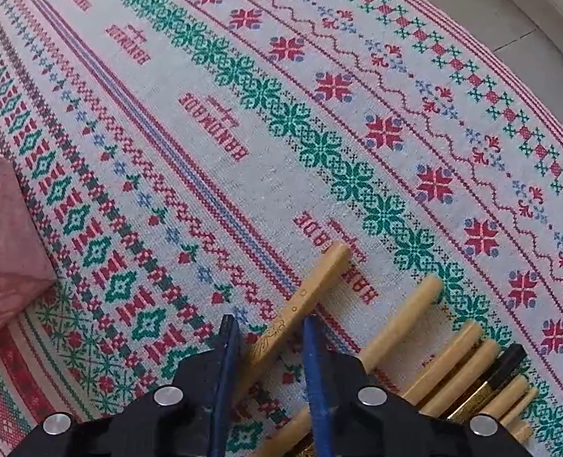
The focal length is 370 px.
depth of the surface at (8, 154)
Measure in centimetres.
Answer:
Around 14.4 centimetres
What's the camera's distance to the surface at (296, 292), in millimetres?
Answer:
Around 123 millimetres
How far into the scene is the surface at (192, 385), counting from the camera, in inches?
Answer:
Around 3.3 inches
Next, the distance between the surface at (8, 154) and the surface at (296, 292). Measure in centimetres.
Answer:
Around 15.5 centimetres
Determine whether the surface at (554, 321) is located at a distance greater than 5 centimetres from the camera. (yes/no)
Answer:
Yes
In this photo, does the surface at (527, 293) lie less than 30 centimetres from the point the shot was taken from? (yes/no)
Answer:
Yes
